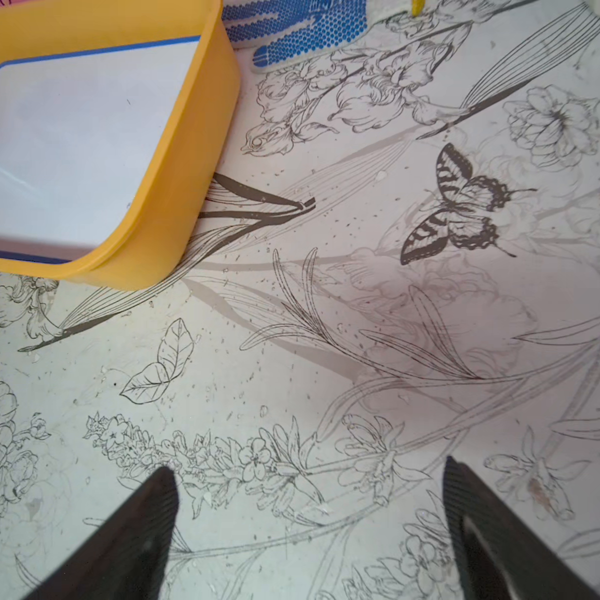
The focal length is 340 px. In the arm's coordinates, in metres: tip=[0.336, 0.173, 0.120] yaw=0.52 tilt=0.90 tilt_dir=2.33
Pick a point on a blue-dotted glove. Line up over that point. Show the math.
Blue-dotted glove: at (295, 30)
Spot straight below the gripper: (365, 469)
Error right in the image ≈ -0.042 m
Error up in the image ≈ 0.337 m
Image right, in the arm's axes = (cos(yaw), sin(yaw)) = (cos(0.52), sin(0.52)) = (0.868, 0.497)
Image up, in the arm's axes = (-sin(yaw), cos(yaw)) = (-0.497, 0.868)
Move = error right * image right + error up * image up = -0.042 * (0.868, 0.497) + 0.337 * (-0.497, 0.868) = (-0.204, 0.272) m
New position = tip + move = (0.336, 0.173) + (-0.204, 0.272) = (0.132, 0.445) m
Length of the move = sqrt((-0.204)^2 + 0.272^2) = 0.340 m
Lined up before the move (within 0.02 m)? 0.340 >= 0.02, so no
